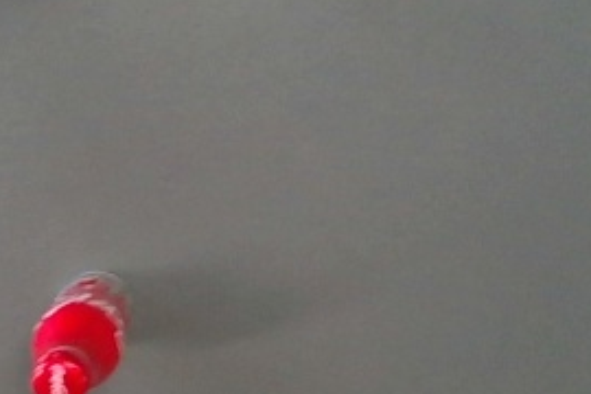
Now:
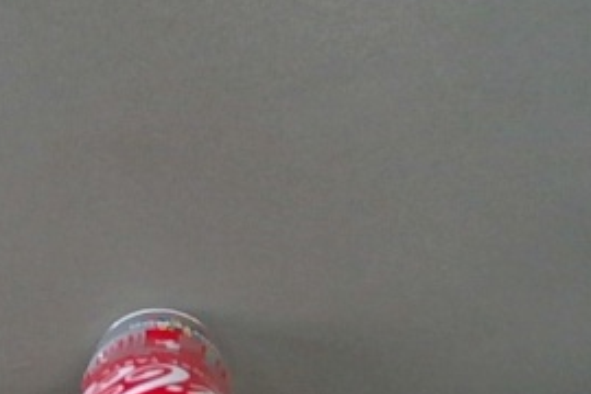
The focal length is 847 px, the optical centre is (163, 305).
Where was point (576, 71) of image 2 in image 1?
[285, 117]
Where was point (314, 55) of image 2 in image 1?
[145, 131]
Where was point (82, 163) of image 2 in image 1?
[34, 205]
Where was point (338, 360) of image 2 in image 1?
[186, 288]
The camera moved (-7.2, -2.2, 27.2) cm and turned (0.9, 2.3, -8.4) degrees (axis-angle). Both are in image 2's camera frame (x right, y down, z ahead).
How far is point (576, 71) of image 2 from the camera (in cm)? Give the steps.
In image 1: (285, 117)
Lens distortion: small
Without the rotation = (285, 117) rotated by (-0.9, -2.3, 8.4) degrees = (275, 149)
Parallax in x = 275 - 576 = -301 px
Pixels from centre = 275 - 163 = 112 px
Depth = (focal length * move right - pixels from centre * move ahead) / parallax = (847 * (-7.2) - 112 * 27.2) / (-301) = (-6098.4 - 3046.4) / (-301) = -9144.8 / (-301) = 30.4 cm
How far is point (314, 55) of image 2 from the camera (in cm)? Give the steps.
In image 1: (145, 131)
Lens distortion: small
Without the rotation = (145, 131) rotated by (-0.9, -2.3, 8.4) degrees = (136, 141)
Parallax in x = 136 - 314 = -178 px
Pixels from centre = 136 - 163 = -27 px
Depth = (focal length * move right - pixels from centre * move ahead) / parallax = (847 * (-7.2) - (-27) * 27.2) / (-178) = (-6098.4 - (-734.4)) / (-178) = -5364 / (-178) = 30.1 cm
